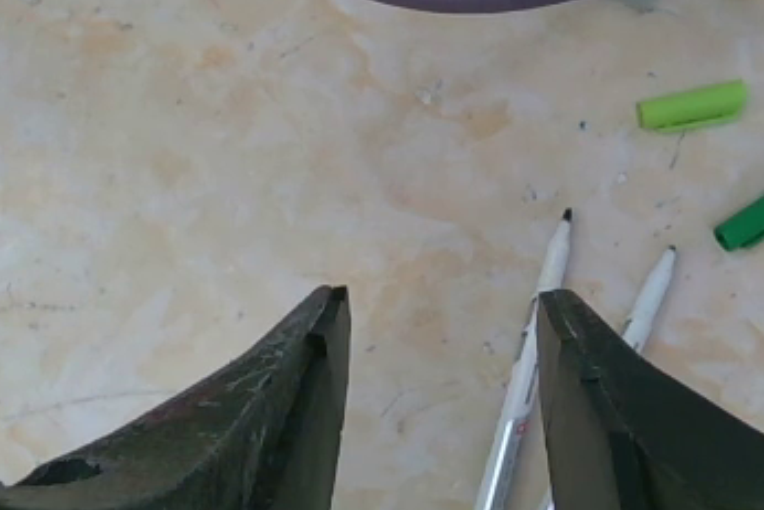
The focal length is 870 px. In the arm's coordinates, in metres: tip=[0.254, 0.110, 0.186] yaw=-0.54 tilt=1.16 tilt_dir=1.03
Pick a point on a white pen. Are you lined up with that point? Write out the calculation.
White pen: pixel (515, 418)
Spot straight below the gripper: (446, 379)
Offset right in the picture ≈ 0.025 m
Offset up in the picture ≈ -0.014 m
Picture right, in the arm's axes = (cos(yaw), sin(yaw)) = (cos(-0.54), sin(-0.54)) = (0.858, -0.514)
Picture up, in the arm's axes = (-sin(yaw), cos(yaw)) = (0.514, 0.858)
Move = offset right * picture right + offset up * picture up = 0.025 * (0.858, -0.514) + (-0.014) * (0.514, 0.858) = (0.014, -0.025) m
Goal = tip + move = (0.254, 0.110) + (0.014, -0.025) = (0.268, 0.085) m
Length of the move = sqrt(0.014^2 + (-0.025)^2) = 0.029 m
Lined up (within 0.02 m)? 0.029 >= 0.02, so no
